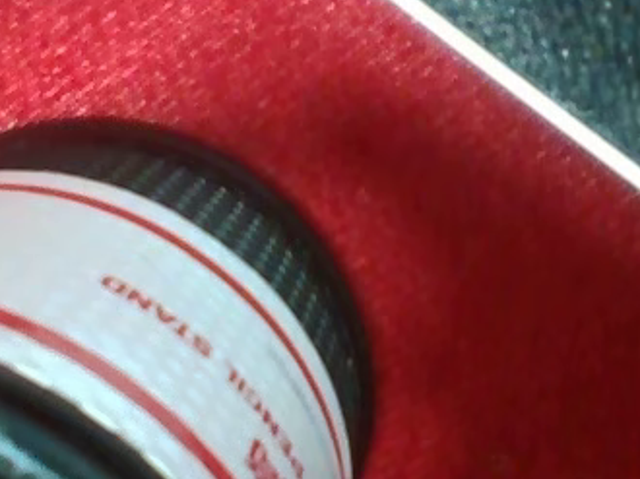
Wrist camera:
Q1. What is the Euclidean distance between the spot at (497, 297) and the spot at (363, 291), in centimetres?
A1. ~1.9 cm

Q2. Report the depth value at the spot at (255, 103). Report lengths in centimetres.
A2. ~16.5 cm

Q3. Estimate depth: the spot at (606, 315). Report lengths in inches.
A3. ~6.7 in

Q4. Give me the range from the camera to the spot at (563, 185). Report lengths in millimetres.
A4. ~165 mm

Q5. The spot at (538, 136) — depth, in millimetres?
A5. ~164 mm

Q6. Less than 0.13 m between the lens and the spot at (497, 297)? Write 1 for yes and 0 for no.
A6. 0

